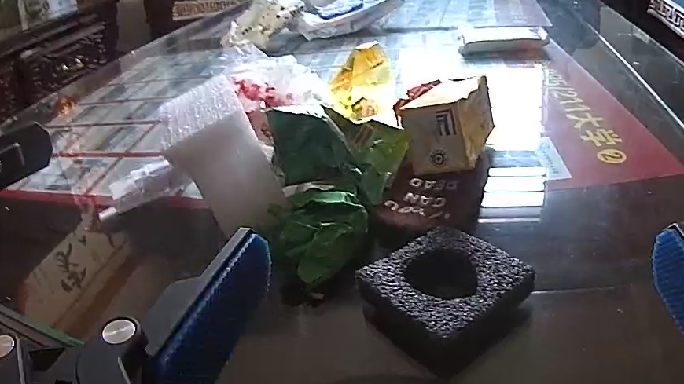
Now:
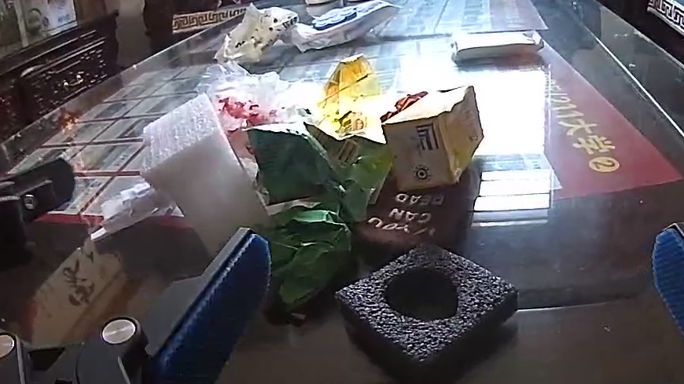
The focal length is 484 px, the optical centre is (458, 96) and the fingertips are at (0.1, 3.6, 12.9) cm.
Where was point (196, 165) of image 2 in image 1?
[216, 143]
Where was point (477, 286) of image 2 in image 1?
[496, 267]
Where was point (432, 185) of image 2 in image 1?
[447, 170]
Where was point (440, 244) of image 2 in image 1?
[457, 227]
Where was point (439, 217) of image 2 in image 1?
[453, 202]
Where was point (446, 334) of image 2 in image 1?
[467, 312]
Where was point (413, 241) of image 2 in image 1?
[429, 224]
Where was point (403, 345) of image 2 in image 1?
[425, 322]
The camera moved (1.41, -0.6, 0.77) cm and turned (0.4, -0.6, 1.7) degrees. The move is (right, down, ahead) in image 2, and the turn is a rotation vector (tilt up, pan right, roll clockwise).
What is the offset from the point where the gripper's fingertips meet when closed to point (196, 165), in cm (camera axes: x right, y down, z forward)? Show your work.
In image 1: (216, 143)
Lens distortion: too large to triangulate
Depth by eye: about 23.7 cm
Right of the camera: about -14.5 cm
Down from the camera: about 3.8 cm
From the fingertips = (right, down, depth) - fingertips = (-14.5, 3.8, 23.7) - (0.1, 3.6, 12.9) = (-14.6, 0.2, 10.8) cm
Is that point where the fingertips would close? no
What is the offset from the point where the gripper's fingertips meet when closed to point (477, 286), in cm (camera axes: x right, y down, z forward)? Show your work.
In image 1: (496, 267)
Lens distortion: small
Corrected for the turn = (496, 267) rotated by (-0.4, 0.6, -1.7) degrees = (506, 270)
Disparity in x = 506 - 477 = 29 px
Pixels from centre = 506 - 458 = 48 px
Depth = (focal length * move right - pixels from centre * move ahead) / disparity = (484 * 1.41 - 48 * 0.77) / 29 = (682.44 - 36.96) / 29 = 645.48 / 29 = 22.3 cm
Right of the camera: about 1.0 cm
Down from the camera: about 9.3 cm
From the fingertips = (right, down, depth) - fingertips = (1.0, 9.3, 22.3) - (0.1, 3.6, 12.9) = (0.9, 5.7, 9.4) cm
Is that point where the fingertips would close? no
